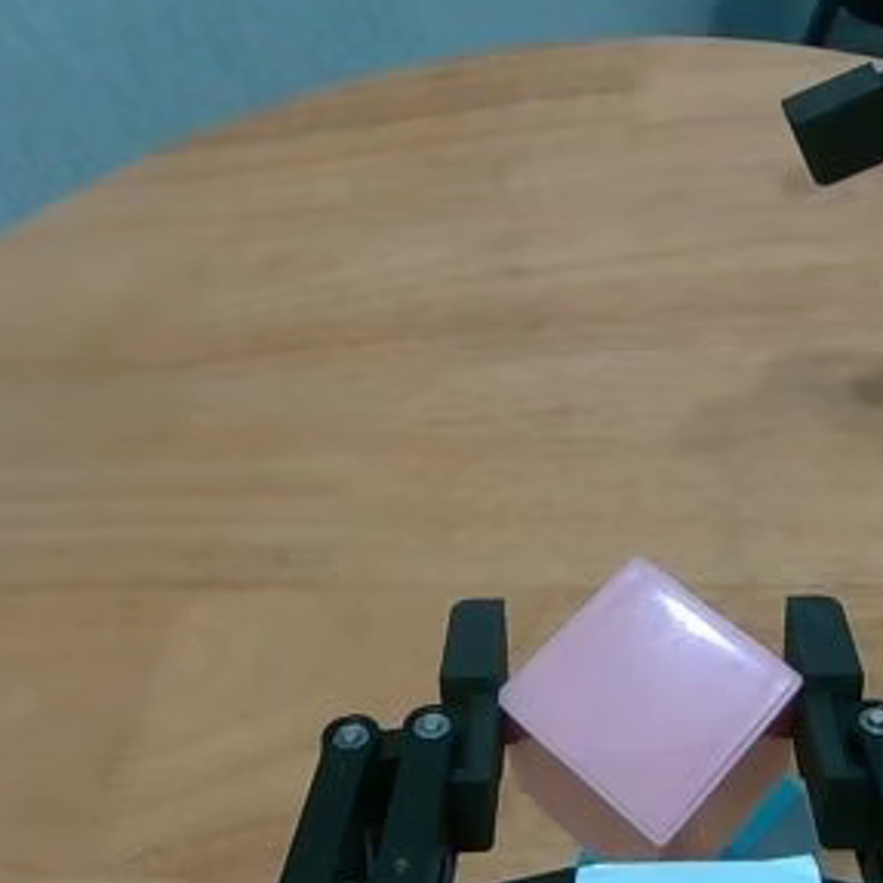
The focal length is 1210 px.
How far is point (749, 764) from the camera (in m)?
0.156
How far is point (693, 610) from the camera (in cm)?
16.7
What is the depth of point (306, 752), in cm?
29.3
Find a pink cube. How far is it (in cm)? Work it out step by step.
Pixel: (650, 703)
Endpoints: (549, 642), (752, 811)
Apparent size = √((752 − 549)² + (811 − 642)²) = 264 px
Physical size ≈ 3.6 cm
Depth = focal length × physical size ÷ apparent size = 1210 × 3.6 ÷ 264 = 16.5 cm
